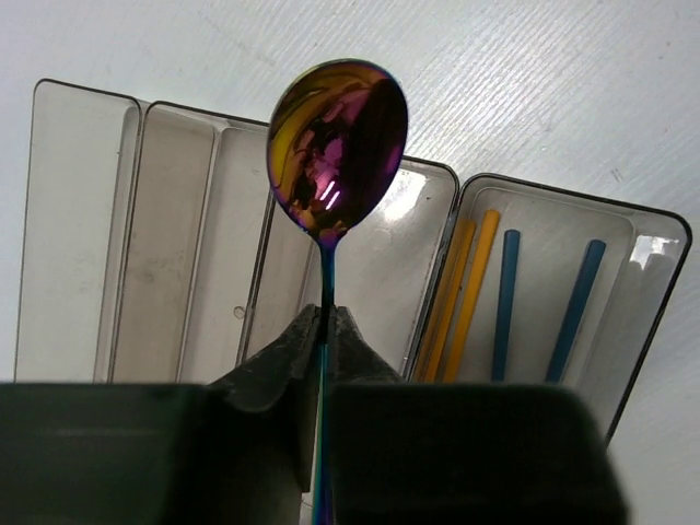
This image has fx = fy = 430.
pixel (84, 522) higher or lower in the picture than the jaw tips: lower
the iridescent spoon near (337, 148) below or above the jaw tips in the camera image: above
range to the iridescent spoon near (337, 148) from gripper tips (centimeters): 5.7
